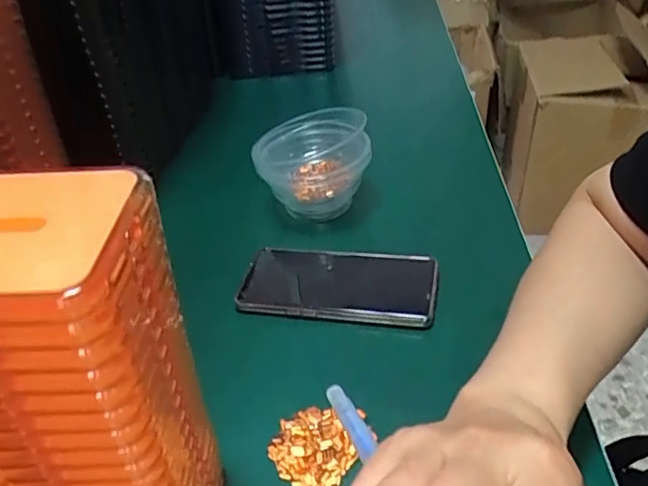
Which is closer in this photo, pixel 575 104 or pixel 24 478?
pixel 24 478

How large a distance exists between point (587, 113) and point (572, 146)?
0.110 m

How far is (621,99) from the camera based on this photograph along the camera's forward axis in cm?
170.7

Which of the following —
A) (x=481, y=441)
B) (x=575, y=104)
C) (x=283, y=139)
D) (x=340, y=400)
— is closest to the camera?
(x=481, y=441)

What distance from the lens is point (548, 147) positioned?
1.823 m

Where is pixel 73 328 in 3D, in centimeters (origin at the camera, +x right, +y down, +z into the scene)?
(-7.9, 2.7, 18.1)

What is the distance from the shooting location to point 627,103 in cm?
168.7

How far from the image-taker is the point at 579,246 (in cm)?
37.2

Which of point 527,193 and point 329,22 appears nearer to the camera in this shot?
point 329,22

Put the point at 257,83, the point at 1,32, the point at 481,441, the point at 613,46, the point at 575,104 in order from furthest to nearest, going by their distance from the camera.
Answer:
the point at 613,46 → the point at 575,104 → the point at 257,83 → the point at 1,32 → the point at 481,441

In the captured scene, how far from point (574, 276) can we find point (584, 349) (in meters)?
0.055

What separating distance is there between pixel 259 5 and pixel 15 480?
0.879 metres

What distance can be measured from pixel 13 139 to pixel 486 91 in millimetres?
1969

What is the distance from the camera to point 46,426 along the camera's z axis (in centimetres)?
20.9

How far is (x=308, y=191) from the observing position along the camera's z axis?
0.558 metres

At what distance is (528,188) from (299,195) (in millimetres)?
1449

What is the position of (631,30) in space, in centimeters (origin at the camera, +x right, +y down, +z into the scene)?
(127.1, -88.0, 236.8)

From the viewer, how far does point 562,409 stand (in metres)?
0.275

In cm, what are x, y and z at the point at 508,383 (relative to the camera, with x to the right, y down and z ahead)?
(9.0, 6.9, 28.0)

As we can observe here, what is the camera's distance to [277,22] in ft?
3.026

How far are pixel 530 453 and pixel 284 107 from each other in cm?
91.8

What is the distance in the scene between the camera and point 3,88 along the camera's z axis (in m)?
0.408

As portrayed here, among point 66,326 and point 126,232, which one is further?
point 126,232
